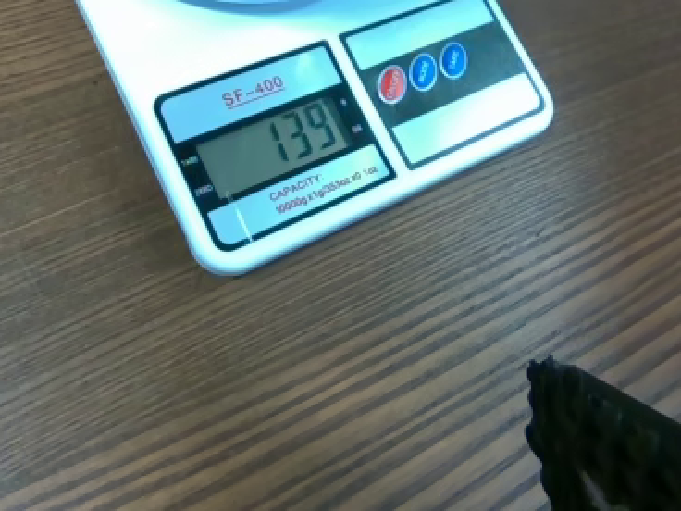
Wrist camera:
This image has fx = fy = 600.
is the display over 37 mm wide
(yes/no)

no

Please, the length of the display?

It measures roughly 50 mm.

Estimate how far from the lens the scale is.

Roughly 211 mm.

